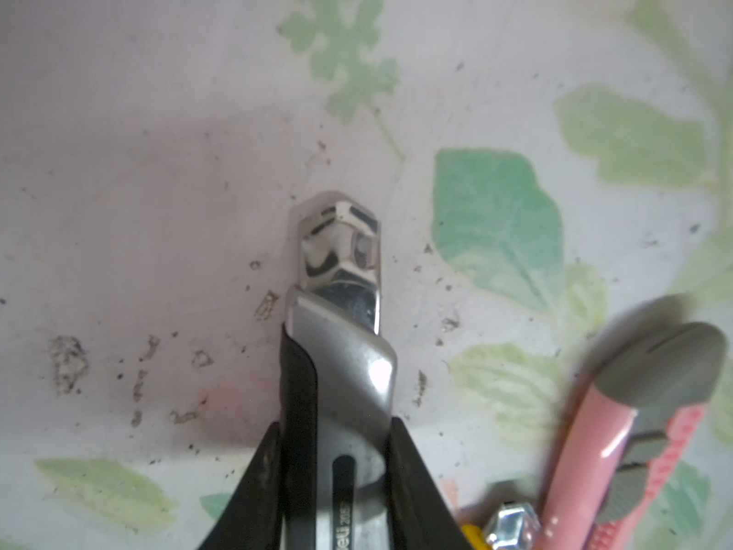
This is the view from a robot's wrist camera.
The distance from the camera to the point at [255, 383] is 87 millimetres.
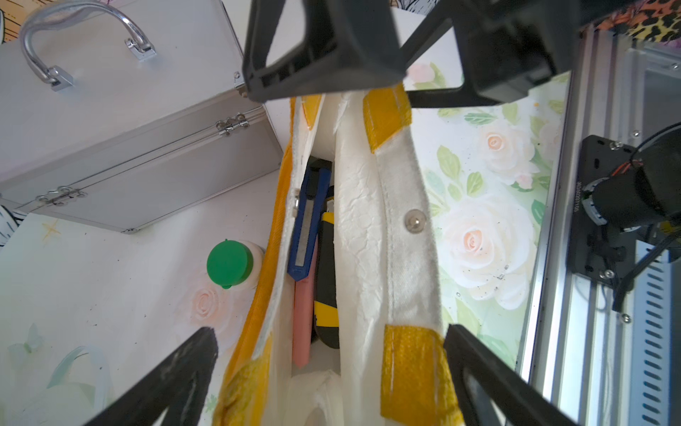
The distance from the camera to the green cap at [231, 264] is 227 millimetres.
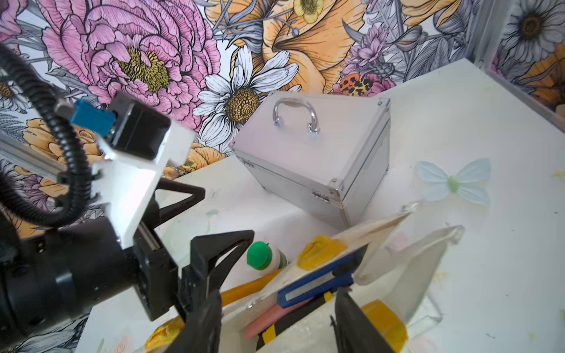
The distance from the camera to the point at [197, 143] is 630 millimetres.
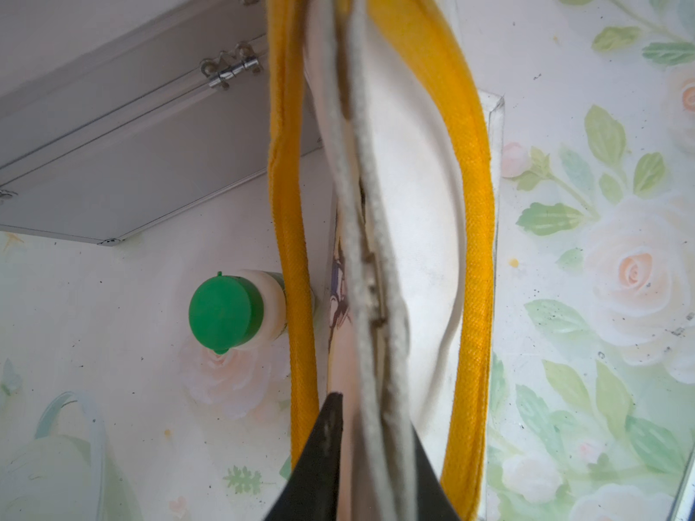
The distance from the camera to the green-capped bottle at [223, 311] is 176 millimetres.
